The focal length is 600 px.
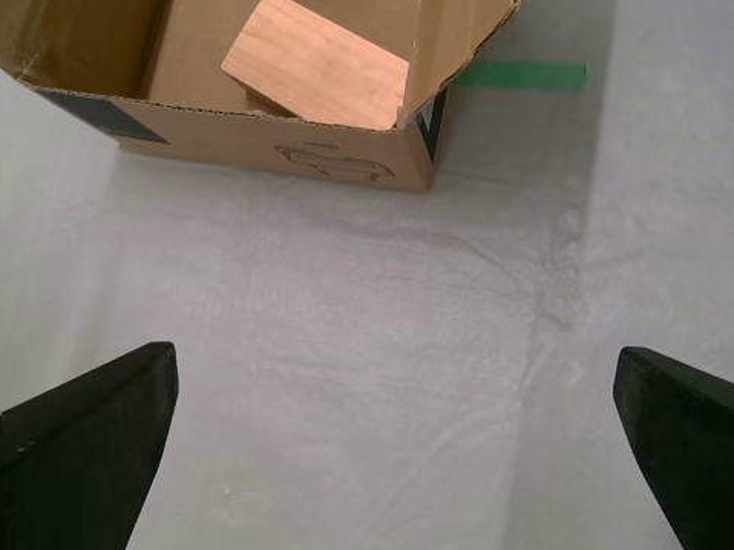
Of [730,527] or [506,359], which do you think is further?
[506,359]

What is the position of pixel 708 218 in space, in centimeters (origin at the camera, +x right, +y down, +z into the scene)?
(19.2, -3.2, 33.8)

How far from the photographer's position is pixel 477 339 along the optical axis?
351 mm

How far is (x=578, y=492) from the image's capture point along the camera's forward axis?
12.89 inches

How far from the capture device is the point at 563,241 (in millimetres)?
351

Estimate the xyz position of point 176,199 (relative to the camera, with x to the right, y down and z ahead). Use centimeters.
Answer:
(-13.2, -5.2, 40.6)

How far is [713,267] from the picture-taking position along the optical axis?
0.333 meters

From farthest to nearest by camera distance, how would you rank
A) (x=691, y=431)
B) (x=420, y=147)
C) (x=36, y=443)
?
(x=420, y=147)
(x=691, y=431)
(x=36, y=443)

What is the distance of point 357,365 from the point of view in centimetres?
36.3

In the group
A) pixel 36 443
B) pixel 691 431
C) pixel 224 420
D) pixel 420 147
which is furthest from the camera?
pixel 224 420

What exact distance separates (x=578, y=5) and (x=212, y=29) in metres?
0.249

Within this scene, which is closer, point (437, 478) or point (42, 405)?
point (42, 405)

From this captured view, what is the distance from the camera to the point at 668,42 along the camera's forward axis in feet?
1.176

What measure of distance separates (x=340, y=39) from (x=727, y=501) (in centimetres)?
33.3

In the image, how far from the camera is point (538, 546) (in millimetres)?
327

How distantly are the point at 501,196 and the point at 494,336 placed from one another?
0.276ft

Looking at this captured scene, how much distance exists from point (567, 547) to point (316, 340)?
7.13 inches

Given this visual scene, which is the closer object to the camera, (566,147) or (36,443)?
(36,443)

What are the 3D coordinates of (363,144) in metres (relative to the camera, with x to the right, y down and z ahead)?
(-0.002, -0.067, 0.302)

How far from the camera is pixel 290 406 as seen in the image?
0.367 metres

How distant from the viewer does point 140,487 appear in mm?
91

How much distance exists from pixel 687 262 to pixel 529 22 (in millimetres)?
176

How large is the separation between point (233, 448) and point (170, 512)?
58mm
